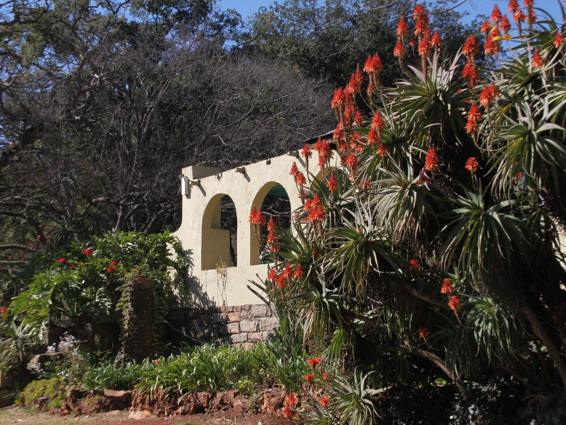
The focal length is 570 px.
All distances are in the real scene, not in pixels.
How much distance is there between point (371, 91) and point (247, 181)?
4953mm

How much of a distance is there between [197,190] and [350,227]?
6425 mm

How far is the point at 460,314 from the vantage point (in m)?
4.99

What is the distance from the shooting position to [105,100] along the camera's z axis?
50.3 ft

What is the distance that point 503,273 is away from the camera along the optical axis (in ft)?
14.6

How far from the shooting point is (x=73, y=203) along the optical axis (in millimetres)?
13781

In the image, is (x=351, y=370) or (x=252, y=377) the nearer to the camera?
(x=351, y=370)

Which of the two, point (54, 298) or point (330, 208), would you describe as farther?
point (54, 298)

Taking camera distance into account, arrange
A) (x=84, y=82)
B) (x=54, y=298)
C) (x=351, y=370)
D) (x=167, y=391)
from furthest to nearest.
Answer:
1. (x=84, y=82)
2. (x=54, y=298)
3. (x=167, y=391)
4. (x=351, y=370)

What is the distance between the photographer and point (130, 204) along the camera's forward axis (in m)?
14.5

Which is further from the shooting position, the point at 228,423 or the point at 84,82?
the point at 84,82

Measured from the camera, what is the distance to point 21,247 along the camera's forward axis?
14047 millimetres

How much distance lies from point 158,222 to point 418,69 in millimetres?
11489

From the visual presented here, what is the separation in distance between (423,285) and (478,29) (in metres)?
15.0

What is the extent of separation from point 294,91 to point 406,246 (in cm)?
1235

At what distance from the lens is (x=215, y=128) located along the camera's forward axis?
15742 mm

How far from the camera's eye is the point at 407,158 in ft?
16.7

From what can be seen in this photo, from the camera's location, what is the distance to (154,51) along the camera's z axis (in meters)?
16.5

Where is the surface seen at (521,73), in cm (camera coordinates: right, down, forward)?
(199, -116, 473)

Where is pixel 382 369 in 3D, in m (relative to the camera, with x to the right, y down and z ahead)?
(1.04, 1.64, 5.93)

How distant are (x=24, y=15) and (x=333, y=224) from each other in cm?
1167

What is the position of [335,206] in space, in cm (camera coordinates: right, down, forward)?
(52, -6, 569)

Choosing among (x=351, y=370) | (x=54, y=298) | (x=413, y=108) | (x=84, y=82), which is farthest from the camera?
(x=84, y=82)
